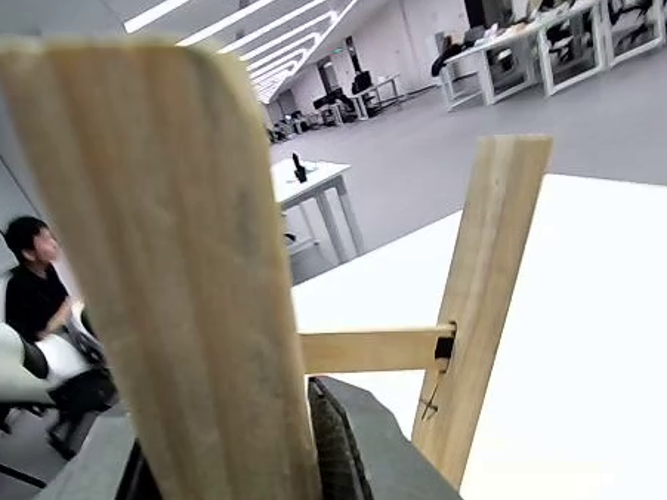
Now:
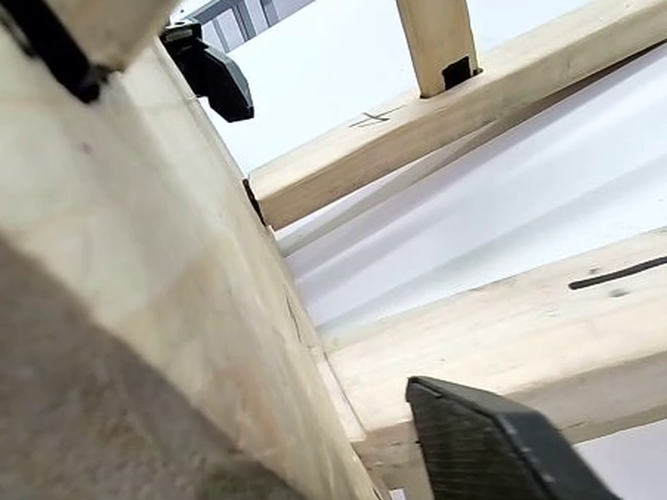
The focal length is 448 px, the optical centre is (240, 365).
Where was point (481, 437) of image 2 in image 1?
on the gripper
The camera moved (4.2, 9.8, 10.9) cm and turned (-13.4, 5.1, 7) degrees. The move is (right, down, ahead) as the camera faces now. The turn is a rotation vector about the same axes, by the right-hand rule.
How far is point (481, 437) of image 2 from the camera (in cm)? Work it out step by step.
Match in image 1: it moves with the camera, so can't triangulate
Estimated depth ≈ 7.0 cm
